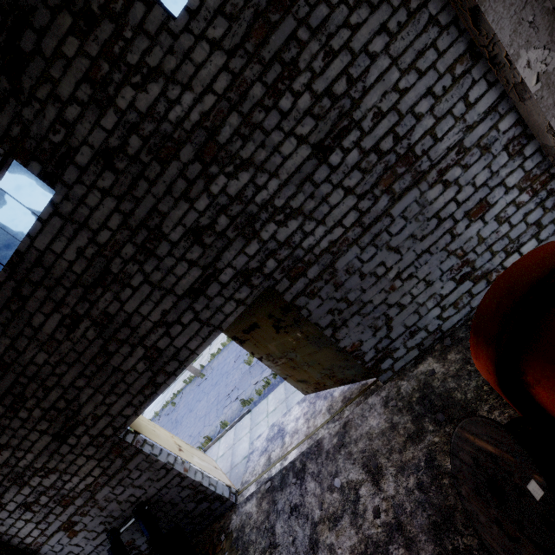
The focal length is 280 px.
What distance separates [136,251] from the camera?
5.50 meters

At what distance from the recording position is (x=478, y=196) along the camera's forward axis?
215 inches

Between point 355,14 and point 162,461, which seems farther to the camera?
point 162,461

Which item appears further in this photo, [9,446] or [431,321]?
[9,446]

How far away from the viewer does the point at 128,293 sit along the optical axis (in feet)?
18.9

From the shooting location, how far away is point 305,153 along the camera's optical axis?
16.7 ft

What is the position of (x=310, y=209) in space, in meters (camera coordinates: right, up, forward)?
(0.63, 1.32, 5.40)

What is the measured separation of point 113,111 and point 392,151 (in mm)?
4964

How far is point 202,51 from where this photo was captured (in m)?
4.51

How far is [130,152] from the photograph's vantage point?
4.93 meters

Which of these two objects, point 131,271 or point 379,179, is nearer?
point 379,179

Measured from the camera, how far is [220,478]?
8359 mm

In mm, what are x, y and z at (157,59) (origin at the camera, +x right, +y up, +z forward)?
(-1956, 3552, 4520)

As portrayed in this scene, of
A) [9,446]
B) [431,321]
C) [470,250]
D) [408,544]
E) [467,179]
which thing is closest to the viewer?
[408,544]

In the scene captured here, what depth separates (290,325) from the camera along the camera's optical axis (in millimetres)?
6910

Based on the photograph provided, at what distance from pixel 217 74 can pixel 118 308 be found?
15.9 feet

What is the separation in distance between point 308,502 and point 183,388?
58.8ft

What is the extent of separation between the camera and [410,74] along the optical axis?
4754 millimetres

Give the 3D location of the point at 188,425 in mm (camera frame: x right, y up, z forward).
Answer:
(-5075, -8442, 15844)

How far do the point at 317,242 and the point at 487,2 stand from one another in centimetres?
438

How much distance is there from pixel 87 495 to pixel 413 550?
8177 millimetres

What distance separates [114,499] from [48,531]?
237cm

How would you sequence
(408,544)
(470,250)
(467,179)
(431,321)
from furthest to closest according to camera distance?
(431,321)
(470,250)
(467,179)
(408,544)
